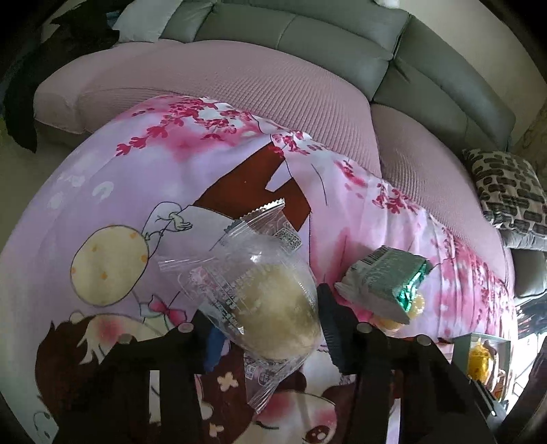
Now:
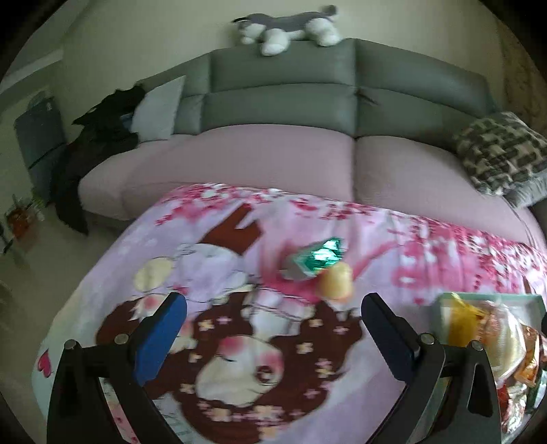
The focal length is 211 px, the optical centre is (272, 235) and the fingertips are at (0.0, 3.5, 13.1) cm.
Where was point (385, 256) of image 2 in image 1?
[431, 275]
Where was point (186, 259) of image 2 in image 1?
[173, 242]
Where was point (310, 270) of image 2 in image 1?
[404, 308]
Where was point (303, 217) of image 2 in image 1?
[355, 195]
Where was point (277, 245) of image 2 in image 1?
[331, 237]
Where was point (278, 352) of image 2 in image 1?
[331, 405]
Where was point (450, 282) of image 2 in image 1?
[466, 315]
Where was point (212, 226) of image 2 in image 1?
[218, 175]
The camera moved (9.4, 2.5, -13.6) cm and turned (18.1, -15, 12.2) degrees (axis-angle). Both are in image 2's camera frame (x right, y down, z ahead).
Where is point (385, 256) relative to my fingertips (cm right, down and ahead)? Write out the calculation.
Same point in image 1: (431, 275)
Lens distortion: too large to triangulate
Depth ≈ 26.1 cm
Right of the camera ≈ 15.6 cm
Down from the camera ≈ 3.0 cm
From the fingertips = (right, down, depth) − fingertips = (15.6, 3.0, 26.1) − (0.0, 3.5, 13.1) = (15.6, -0.5, 13.0) cm
Would closing now pinch that exact spot? no
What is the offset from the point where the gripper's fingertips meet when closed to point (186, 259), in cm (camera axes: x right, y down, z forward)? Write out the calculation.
Same point in image 1: (173, 242)
Lens distortion: small
Without the rotation = (173, 242) rotated by (-18.1, 15, -12.2) degrees = (240, 324)
Shift in y = 324 − 259 = 65 px
Pixels from centre = 324 − 235 = 89 px
Depth = (focal length × move down − pixels from centre × move ahead) / shift = (211 × 2.5 − 89 × (-13.6)) / 65 = (527.5 − (-1210.4)) / 65 = 1737.9 / 65 = 26.7 cm
Right of the camera ≈ -11.7 cm
Down from the camera ≈ 3.4 cm
From the fingertips = (right, down, depth) − fingertips = (-11.7, 3.4, 26.7) − (0.0, 3.5, 13.1) = (-11.7, -0.1, 13.6) cm
Would closing now pinch that exact spot? no
